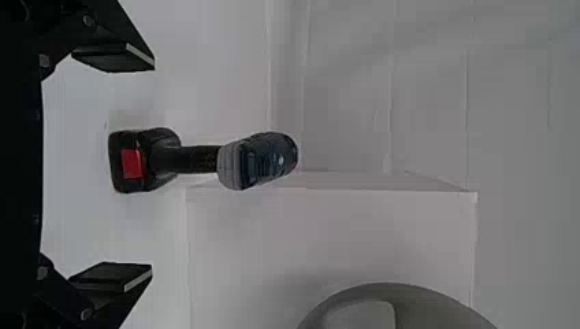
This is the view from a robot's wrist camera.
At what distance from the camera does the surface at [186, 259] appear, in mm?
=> Roughly 441 mm
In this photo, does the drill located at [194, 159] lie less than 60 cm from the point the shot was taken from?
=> Yes
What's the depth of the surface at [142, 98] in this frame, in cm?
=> Roughly 34.2 cm
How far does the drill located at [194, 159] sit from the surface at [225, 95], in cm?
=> Roughly 34.0 cm
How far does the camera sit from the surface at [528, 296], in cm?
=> Roughly 91.8 cm
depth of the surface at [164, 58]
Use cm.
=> Roughly 38.8 cm
